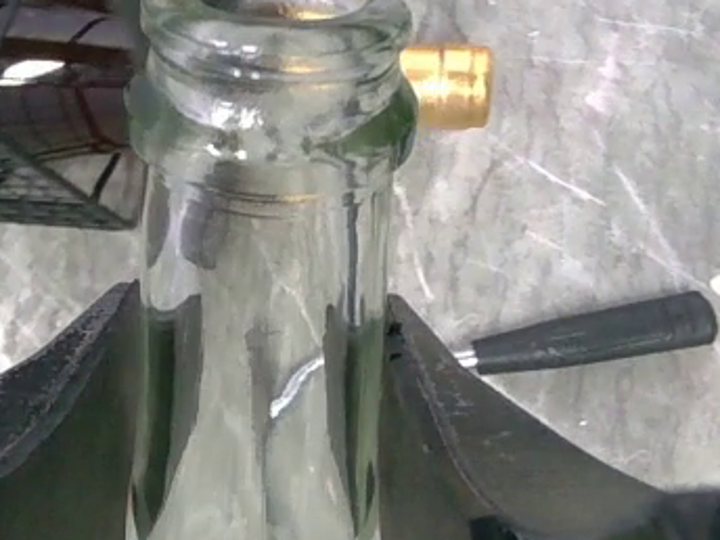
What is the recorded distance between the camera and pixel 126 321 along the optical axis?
4.86 inches

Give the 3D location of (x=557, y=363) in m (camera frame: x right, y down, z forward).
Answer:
(0.066, 0.031, 0.311)

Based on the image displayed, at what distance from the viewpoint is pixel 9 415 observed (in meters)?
0.09

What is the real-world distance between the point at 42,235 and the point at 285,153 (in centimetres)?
28.2

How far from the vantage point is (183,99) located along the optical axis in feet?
0.30

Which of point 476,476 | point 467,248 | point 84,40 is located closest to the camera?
point 476,476

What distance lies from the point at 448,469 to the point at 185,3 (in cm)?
5.7

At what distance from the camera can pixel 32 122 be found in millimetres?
303

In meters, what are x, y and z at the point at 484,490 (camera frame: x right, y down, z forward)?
(0.010, 0.018, 0.074)

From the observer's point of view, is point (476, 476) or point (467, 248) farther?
point (467, 248)

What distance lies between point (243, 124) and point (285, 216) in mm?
11

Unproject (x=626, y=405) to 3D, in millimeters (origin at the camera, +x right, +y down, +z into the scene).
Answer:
(90, 45, 316)

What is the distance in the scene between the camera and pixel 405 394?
0.10 meters

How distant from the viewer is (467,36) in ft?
1.16

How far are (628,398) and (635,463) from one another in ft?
0.07

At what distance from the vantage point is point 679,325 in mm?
310

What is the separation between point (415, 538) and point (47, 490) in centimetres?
3.8

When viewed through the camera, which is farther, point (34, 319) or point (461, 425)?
point (34, 319)

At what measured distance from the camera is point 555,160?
33.7 cm

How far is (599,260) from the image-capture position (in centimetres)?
32.8

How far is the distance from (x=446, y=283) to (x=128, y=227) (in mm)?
124

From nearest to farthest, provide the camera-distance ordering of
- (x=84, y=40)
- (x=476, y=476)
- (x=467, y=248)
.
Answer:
(x=476, y=476)
(x=84, y=40)
(x=467, y=248)
